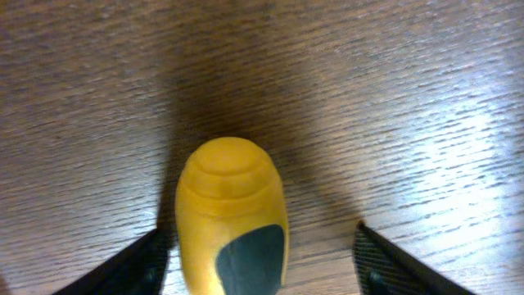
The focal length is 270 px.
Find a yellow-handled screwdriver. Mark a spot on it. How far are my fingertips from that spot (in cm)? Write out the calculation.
Where the fingertips would meet: at (259, 242), depth ≈ 9.5 cm
Yellow-handled screwdriver: at (230, 207), depth ≈ 6.2 cm
Forward = object depth − fingertip depth = 6.2 − 9.5 = -3.3 cm
Right of the fingertips ≈ -0.7 cm
Down from the fingertips ≈ -2.0 cm
Distance = √(forward² + right² + down²) = √((-3.3)² + (-0.7)² + (-2.0)²) = 3.9 cm
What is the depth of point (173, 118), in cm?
7.8
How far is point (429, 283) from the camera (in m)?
0.056
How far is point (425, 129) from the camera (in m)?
0.078
